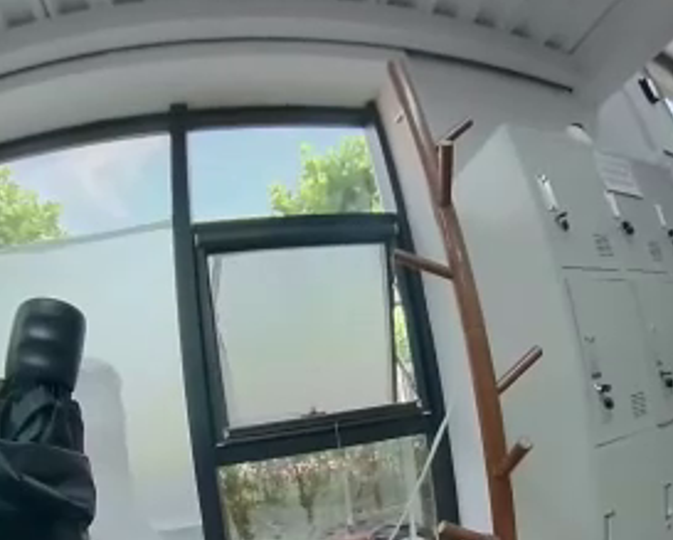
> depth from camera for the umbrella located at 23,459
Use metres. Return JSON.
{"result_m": 0.106}
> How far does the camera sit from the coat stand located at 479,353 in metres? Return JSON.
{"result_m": 0.491}
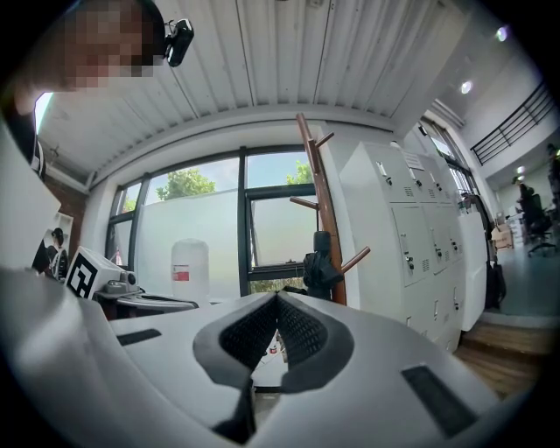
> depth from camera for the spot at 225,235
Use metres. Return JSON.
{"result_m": 1.274}
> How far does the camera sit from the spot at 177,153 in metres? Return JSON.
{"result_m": 1.343}
